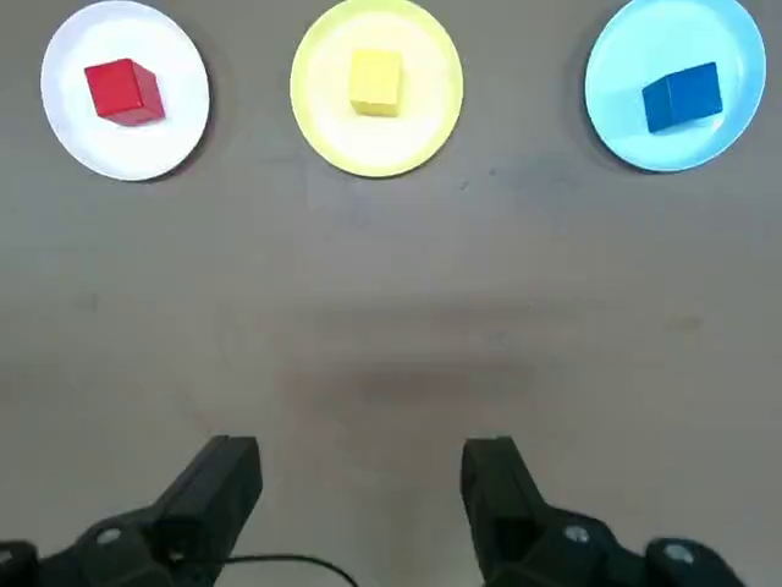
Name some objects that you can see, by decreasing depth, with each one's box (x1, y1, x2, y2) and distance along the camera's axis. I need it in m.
yellow plate: [291, 0, 463, 177], 0.510 m
white plate: [40, 0, 210, 181], 0.508 m
light blue plate: [585, 0, 766, 171], 0.503 m
red cube: [84, 59, 165, 126], 0.474 m
blue cube: [643, 62, 723, 133], 0.467 m
yellow cube: [349, 49, 402, 116], 0.467 m

